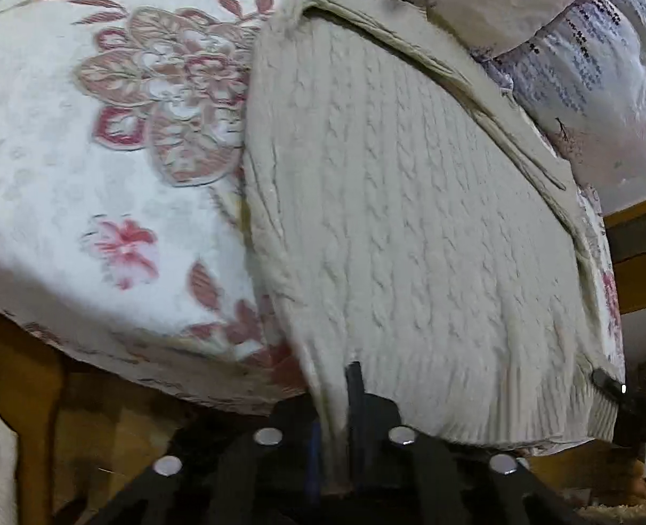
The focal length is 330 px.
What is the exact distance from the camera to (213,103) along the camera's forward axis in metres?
0.120

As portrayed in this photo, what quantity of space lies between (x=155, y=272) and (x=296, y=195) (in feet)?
0.200

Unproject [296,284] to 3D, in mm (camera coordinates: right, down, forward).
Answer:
(-9, 7, 106)

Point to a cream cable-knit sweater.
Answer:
(407,223)

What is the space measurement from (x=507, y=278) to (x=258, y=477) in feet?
0.642

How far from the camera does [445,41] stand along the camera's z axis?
31.2cm

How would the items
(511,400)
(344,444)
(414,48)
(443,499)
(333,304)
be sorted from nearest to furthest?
(443,499)
(344,444)
(333,304)
(511,400)
(414,48)

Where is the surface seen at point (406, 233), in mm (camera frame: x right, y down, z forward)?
(40, -14, 152)

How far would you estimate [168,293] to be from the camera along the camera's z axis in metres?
0.092

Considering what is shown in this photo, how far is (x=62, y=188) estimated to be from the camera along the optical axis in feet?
0.256

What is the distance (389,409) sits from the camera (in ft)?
0.280

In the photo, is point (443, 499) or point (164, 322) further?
point (164, 322)

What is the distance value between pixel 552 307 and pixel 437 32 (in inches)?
13.15

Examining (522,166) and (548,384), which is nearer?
(548,384)

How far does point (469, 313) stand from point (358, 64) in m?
0.166

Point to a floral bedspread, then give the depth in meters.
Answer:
(70, 159), 0.081 meters

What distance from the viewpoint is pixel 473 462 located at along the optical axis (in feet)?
0.190

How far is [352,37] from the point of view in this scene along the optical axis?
0.638 ft

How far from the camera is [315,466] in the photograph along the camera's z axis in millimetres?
63
